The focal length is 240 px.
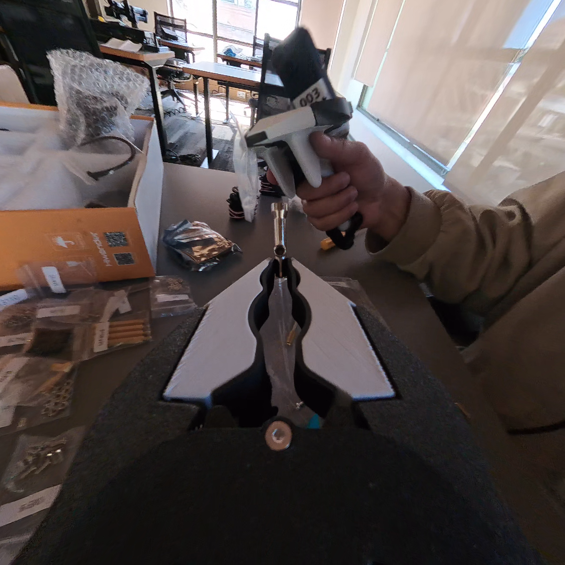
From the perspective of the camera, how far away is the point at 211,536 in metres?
0.039

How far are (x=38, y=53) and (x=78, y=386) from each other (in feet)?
7.323

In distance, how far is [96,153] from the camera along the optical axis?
329mm

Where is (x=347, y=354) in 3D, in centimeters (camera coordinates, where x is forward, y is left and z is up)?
(7.5, -2.1, -2.3)

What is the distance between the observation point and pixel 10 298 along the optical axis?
221 millimetres

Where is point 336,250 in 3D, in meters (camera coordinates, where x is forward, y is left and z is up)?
(0.380, -0.087, 0.051)

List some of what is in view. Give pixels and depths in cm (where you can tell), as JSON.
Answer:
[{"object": "beige sleeve", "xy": [458, 244], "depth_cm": 31.7}, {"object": "clear plastic bag", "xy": [244, 177]}, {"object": "orange box", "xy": [76, 241], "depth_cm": 21.8}, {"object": "grey table", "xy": [195, 189], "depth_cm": 44.2}, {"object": "dark foil bag", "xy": [198, 241], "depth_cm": 30.1}]

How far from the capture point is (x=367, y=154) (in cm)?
23.8

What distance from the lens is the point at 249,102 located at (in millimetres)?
1871

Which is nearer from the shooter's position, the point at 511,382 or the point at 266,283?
the point at 266,283

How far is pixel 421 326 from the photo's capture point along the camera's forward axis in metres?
0.295

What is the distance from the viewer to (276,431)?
0.173 ft

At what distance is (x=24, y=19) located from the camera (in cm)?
126.2

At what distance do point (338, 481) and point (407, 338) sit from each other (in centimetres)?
27.1

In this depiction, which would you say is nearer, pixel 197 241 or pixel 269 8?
pixel 197 241

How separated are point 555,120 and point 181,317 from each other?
221.5 centimetres

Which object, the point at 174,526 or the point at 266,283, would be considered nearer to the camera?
the point at 174,526

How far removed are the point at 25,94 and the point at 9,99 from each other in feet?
0.682
